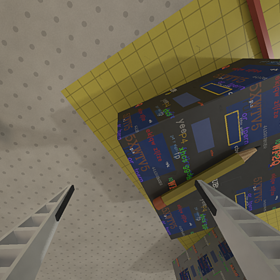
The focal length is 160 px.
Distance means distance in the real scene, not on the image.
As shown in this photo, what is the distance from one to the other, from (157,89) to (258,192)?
0.14 metres

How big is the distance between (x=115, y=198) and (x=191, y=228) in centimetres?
10.7

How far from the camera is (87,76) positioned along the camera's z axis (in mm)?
146

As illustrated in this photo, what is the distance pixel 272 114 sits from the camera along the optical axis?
119mm

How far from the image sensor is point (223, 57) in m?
0.15

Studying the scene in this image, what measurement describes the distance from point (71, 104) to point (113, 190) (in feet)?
0.43

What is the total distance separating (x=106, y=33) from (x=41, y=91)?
8.3 cm

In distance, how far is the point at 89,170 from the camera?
199 mm

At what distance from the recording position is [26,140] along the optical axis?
0.17 meters

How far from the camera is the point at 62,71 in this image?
0.14 meters

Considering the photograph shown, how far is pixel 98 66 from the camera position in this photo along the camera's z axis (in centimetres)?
14.3

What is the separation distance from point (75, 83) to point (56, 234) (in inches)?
9.99

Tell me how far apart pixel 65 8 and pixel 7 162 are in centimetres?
17.8

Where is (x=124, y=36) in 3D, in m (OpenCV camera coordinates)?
(-0.015, -0.091, 0.135)

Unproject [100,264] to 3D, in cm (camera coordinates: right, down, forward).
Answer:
(-8.3, 25.6, 31.3)

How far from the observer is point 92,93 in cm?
15.4

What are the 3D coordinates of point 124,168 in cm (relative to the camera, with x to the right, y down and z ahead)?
(-2.2, 3.7, 20.4)

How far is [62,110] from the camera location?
158 mm
